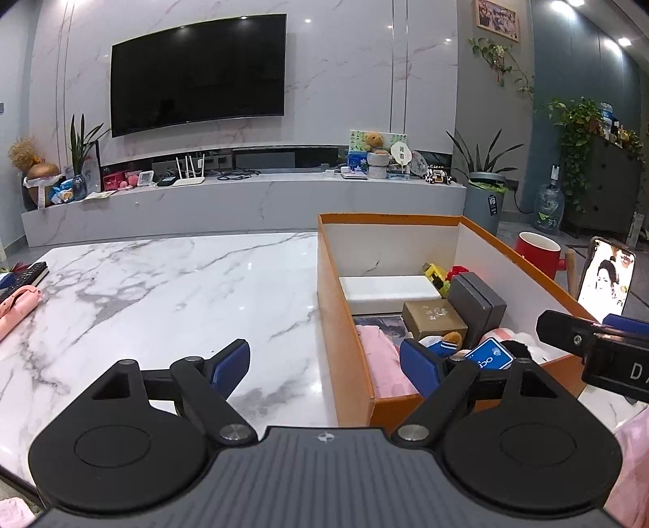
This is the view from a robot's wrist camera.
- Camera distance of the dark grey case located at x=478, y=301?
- The depth is 28.3cm.
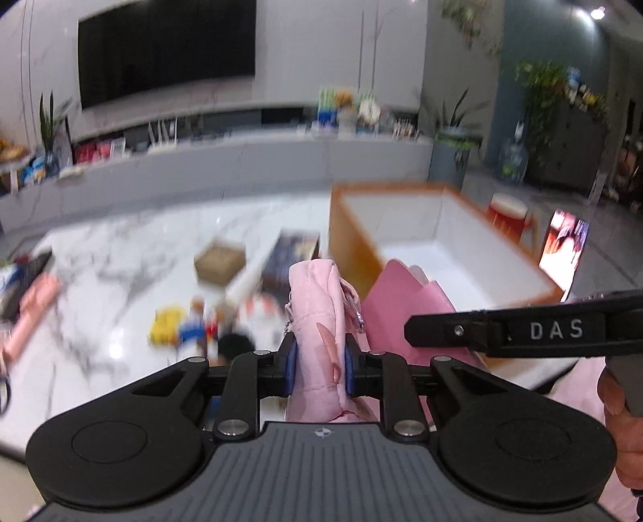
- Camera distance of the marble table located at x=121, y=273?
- The depth is 43.1cm.
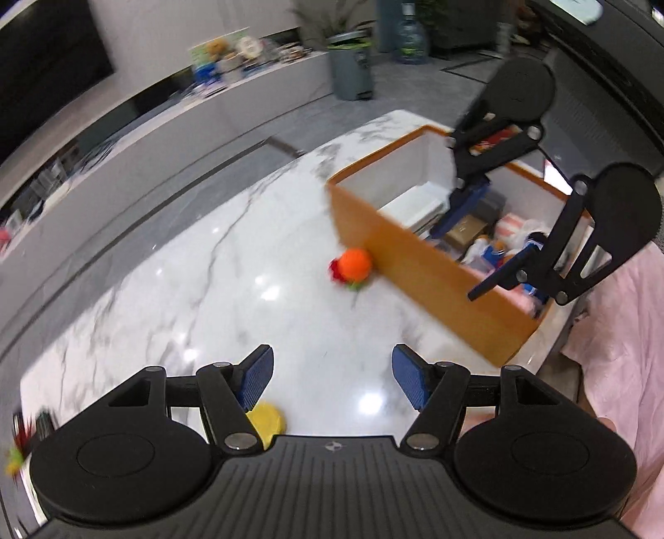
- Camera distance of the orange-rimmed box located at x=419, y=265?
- The depth is 32.7cm.
